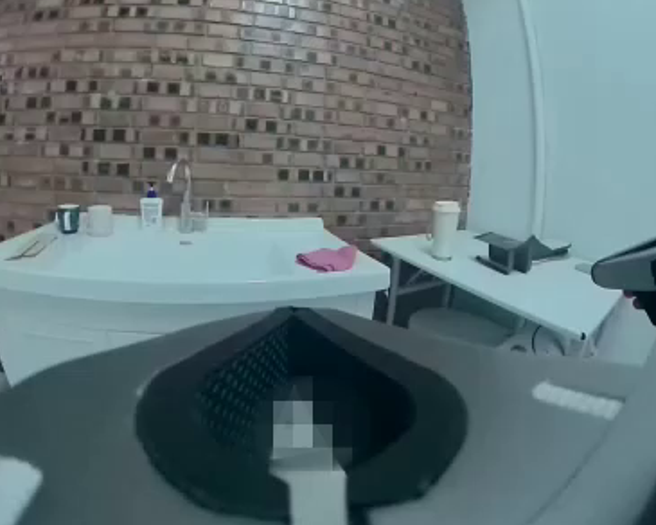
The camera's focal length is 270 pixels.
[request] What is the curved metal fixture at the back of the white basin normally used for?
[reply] It is a faucet, normally used to supply water to the basin.
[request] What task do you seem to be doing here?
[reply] Possibly tidying or cleaning a washbasin area
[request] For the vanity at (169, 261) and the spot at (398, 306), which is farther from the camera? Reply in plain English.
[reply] Farther: the spot at (398, 306)
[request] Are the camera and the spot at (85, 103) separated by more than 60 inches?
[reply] nope
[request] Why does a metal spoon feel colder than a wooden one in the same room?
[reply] Metal conducts heat away from your hand faster than wood does.
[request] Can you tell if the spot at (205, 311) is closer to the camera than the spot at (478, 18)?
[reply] yep
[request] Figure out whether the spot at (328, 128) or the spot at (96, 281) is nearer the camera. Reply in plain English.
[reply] The spot at (96, 281) is closer to the camera.
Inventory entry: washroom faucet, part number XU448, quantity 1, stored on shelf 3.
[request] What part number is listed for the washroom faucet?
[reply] The part number listed is XU448.
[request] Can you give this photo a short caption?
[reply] White washbasin against a brick-patterned wall
